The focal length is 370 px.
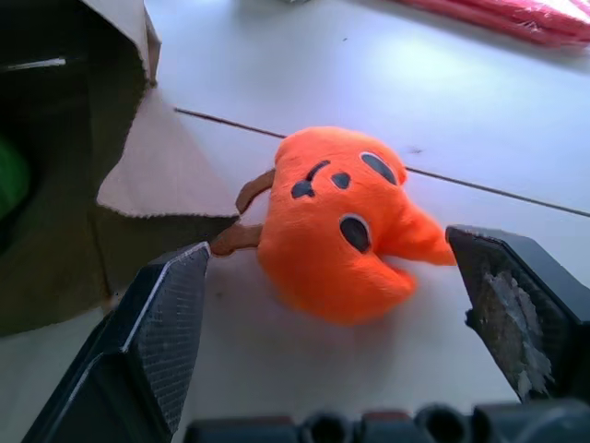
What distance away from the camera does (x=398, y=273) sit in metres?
0.15

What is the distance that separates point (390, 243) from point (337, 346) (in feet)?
0.16

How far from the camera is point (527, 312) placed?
0.07m

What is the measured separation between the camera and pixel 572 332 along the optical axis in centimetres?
6.0

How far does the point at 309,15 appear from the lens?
0.31 metres

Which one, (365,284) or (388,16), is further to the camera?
(388,16)

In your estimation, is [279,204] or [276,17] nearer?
[279,204]

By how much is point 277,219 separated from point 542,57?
311 millimetres

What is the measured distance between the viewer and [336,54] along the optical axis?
283 mm

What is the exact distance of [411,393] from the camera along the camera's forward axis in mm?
144

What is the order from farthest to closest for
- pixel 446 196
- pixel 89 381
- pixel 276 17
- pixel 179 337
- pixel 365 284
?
pixel 276 17 > pixel 446 196 > pixel 365 284 > pixel 179 337 > pixel 89 381

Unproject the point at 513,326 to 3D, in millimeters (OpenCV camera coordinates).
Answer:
(45, 21, 72)

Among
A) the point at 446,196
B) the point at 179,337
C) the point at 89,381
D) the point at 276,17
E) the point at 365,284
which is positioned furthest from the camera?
the point at 276,17

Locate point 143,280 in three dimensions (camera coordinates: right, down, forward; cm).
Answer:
(-3.0, 1.2, 7.5)

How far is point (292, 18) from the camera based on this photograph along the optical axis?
1.003 feet

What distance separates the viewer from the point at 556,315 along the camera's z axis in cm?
6.1

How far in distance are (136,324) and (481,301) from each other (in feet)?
0.25

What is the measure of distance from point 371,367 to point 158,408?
0.10m

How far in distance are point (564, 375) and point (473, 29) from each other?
0.35m

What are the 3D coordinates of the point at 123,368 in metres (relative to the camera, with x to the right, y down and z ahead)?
(-0.028, 0.025, 0.060)

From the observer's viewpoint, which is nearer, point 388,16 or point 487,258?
point 487,258

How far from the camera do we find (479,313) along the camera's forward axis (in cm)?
8.6

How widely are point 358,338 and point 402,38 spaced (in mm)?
262
